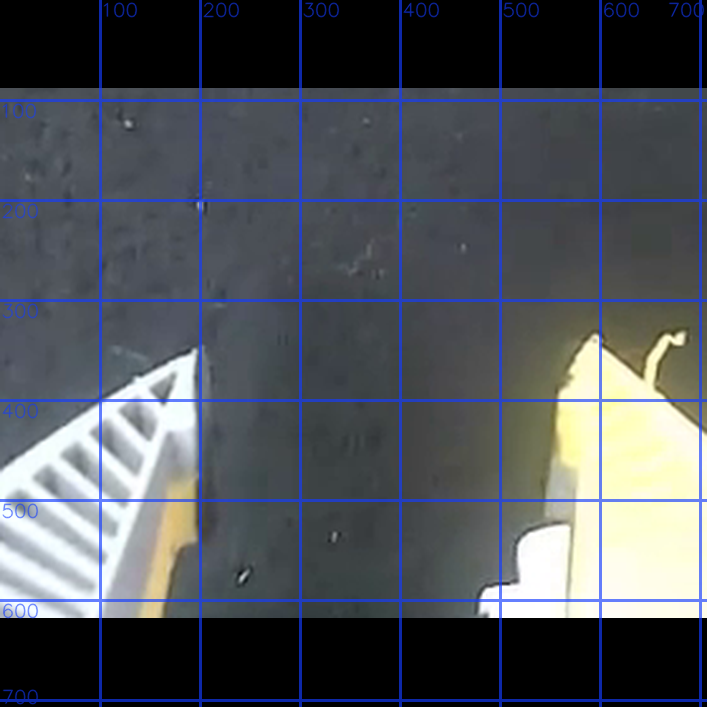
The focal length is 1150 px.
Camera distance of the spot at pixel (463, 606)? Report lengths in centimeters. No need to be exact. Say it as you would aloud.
nineteen centimetres

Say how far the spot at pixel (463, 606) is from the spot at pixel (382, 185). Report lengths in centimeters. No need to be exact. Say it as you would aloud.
seven centimetres

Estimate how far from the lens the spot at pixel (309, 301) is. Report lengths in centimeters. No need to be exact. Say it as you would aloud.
nineteen centimetres

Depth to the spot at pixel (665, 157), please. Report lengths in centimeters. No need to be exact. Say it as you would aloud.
twenty-one centimetres

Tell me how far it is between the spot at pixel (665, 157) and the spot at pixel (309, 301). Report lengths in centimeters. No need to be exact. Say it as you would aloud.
seven centimetres

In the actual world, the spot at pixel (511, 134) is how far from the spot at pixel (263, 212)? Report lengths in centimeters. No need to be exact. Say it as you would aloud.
five centimetres

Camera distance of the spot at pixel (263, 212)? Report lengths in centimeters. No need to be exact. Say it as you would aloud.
twenty centimetres

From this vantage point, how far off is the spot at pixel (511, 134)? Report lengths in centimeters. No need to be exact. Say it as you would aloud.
twenty-one centimetres

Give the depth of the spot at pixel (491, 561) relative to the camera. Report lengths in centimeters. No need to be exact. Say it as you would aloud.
nineteen centimetres

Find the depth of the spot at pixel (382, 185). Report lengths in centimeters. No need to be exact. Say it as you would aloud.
twenty centimetres

